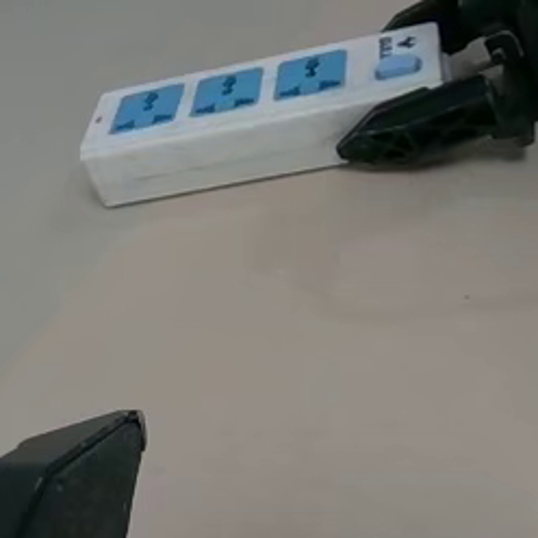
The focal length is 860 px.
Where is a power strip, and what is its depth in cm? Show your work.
Pixel: (265, 118)
Endpoints: (81, 159), (443, 80)
Apparent size = sqrt((443 - 81)^2 + (159 - 80)^2) = 371 px
True size ≈ 17.1 cm
Distance = focal length * true size / apparent size = 860 * 17.1 / 371 = 39.6 cm
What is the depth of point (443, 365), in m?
0.30
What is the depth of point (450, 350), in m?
0.31
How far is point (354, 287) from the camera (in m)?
0.34
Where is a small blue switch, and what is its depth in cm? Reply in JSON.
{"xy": [391, 68], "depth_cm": 37.7}
